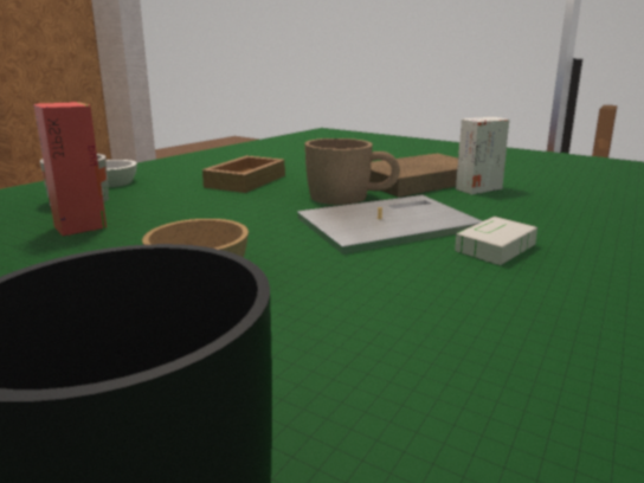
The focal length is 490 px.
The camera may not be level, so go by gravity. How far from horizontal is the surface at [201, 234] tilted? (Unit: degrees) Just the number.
77
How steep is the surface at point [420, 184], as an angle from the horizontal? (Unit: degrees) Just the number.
90
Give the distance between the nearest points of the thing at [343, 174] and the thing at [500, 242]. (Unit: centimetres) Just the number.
13.5
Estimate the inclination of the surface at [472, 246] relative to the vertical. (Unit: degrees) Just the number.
0
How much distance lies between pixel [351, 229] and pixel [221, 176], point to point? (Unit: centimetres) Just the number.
22.8
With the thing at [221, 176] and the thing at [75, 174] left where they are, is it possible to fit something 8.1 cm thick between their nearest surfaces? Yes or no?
yes
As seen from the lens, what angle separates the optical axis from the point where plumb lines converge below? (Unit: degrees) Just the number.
69
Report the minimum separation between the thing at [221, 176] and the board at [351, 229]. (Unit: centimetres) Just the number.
12.2
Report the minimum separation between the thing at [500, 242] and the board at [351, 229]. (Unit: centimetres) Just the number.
1.3
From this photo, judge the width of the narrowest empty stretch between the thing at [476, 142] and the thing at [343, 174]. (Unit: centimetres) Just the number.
10.0
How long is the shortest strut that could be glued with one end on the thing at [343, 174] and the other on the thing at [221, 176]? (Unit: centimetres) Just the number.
7.2
